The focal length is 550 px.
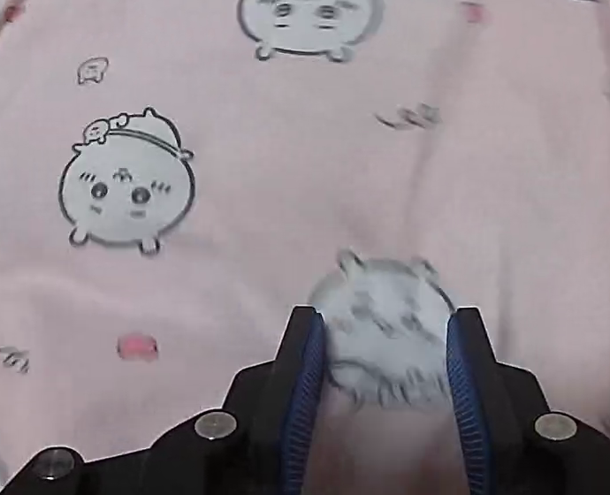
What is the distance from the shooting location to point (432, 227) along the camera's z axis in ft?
0.427

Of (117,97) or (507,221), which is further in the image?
(117,97)

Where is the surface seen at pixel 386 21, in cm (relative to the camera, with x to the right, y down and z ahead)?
(2.3, -6.6, 14.9)

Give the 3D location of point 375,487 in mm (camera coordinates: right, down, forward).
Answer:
(14, 54, 113)

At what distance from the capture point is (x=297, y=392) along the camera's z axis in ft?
0.319

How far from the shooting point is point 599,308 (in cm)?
12.0

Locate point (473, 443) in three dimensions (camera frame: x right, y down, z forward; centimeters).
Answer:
(2.8, 3.5, 8.7)

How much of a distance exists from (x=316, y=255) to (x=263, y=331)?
0.072 ft

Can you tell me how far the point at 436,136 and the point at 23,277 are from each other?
4.65 inches

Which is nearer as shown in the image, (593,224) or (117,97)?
(593,224)

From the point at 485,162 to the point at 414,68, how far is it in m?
0.034

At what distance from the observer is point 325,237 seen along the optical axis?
0.132 m

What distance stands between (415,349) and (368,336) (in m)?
0.011

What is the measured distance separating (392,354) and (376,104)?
0.065 metres

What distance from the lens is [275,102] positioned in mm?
144

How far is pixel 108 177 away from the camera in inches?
5.64

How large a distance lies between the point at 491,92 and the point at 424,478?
102 millimetres

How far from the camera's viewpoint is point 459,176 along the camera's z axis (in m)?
0.133

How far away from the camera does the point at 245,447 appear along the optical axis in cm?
8.3

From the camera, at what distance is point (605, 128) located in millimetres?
133
